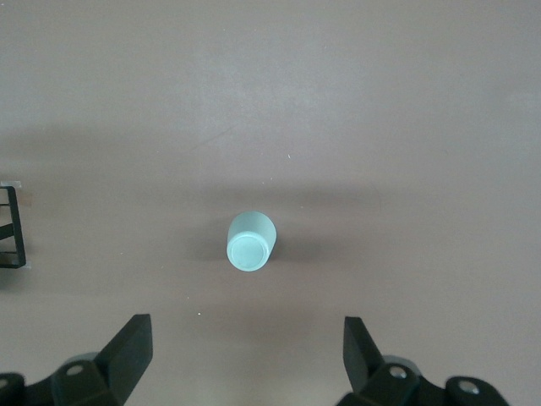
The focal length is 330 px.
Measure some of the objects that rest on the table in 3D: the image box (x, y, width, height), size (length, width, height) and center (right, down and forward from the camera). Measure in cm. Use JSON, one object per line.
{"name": "light blue cup", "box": [227, 211, 49, 61], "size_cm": [6.4, 6.3, 8.7], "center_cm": [-2.4, 5.1, 47.3]}

